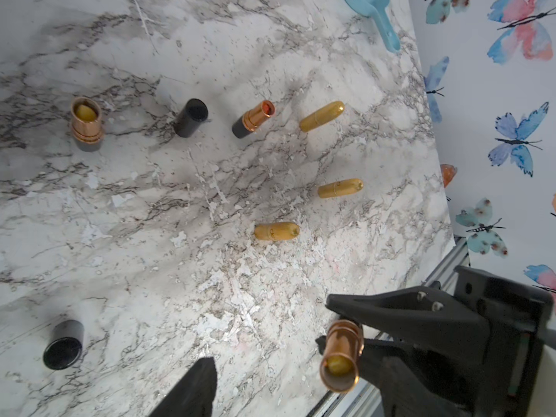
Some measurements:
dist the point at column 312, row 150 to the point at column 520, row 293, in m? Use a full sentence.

A straight line from the point at column 312, row 150 to the point at column 520, row 293 would be 0.296 m long.

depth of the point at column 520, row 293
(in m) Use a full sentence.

The distance between the lens and the point at column 520, row 293 is 0.118 m.

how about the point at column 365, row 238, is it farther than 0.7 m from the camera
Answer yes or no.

No.

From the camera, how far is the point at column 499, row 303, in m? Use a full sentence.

The depth of the point at column 499, row 303 is 0.119 m.

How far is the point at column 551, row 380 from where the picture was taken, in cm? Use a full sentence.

Along the camera's viewing axis, the point at column 551, row 380 is 9.5 cm out.

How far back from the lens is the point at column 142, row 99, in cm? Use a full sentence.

From the viewpoint of this photo, the point at column 142, row 99 is 26.2 cm away.

